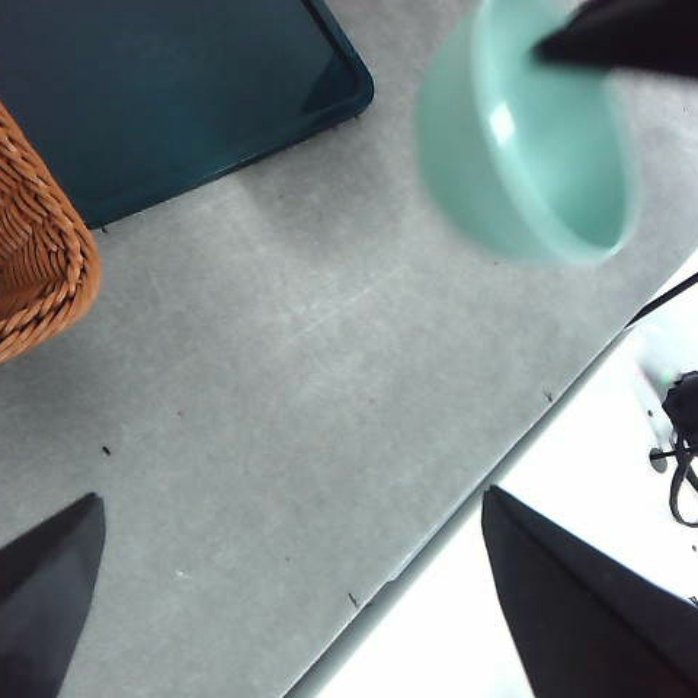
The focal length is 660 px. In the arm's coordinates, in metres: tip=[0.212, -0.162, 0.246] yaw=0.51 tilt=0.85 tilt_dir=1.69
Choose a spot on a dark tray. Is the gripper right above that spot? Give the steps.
Dark tray: pixel (141, 98)
Where the gripper would land: (110, 589)
Error right in the image ≈ -0.014 m (measured in the arm's xy plane; from this camera angle, the point appears right of the landing spot)
Error up in the image ≈ 0.277 m
Image right, in the arm's axes = (cos(yaw), sin(yaw)) = (cos(0.51), sin(0.51)) = (0.873, 0.488)
Image up, in the arm's axes = (-sin(yaw), cos(yaw)) = (-0.488, 0.873)
Move = error right × image right + error up × image up = -0.014 × (0.873, 0.488) + 0.277 × (-0.488, 0.873) = (-0.147, 0.235) m
New position = tip + move = (0.212, -0.162) + (-0.147, 0.235) = (0.065, 0.073) m
Distance to move = √((-0.147)² + 0.235²) = 0.277 m
Lined up (within 0.02 m)? 0.277 ≥ 0.02, so no
